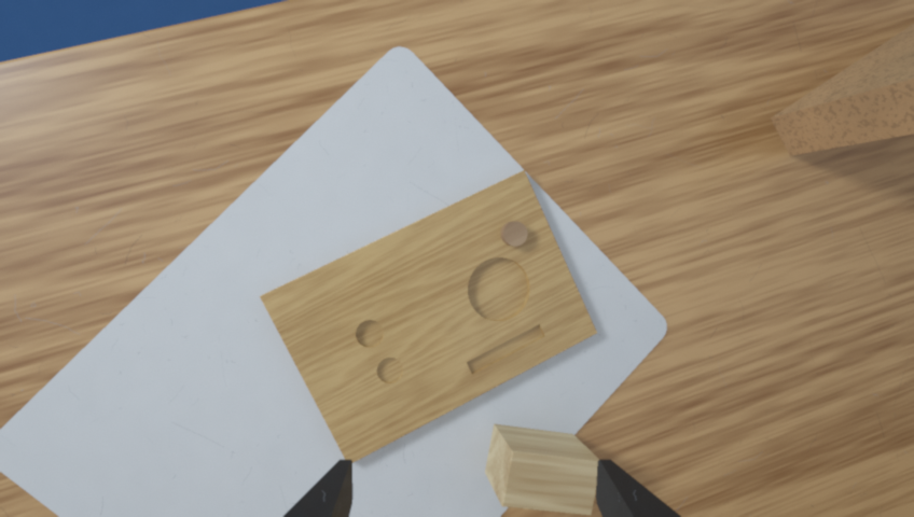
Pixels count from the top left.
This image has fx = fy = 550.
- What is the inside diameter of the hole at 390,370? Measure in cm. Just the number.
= 1.7
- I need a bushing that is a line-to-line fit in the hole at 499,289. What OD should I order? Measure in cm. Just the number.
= 4.2
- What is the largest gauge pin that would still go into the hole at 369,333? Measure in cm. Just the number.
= 1.7
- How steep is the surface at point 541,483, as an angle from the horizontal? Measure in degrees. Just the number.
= 0
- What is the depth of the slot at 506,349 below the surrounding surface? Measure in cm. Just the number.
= 0.3
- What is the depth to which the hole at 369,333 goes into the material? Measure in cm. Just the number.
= 0.4
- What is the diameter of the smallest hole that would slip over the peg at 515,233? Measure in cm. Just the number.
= 1.6
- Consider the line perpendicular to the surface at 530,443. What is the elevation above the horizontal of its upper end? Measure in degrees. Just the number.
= 0
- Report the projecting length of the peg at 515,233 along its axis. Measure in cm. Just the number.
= 0.8
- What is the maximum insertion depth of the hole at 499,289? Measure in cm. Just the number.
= 0.6
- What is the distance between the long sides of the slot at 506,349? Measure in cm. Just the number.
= 0.9
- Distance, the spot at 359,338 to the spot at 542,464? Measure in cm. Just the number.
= 13.5
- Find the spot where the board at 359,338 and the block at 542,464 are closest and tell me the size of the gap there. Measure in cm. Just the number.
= 2.5
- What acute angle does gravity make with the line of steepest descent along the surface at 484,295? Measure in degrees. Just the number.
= 90
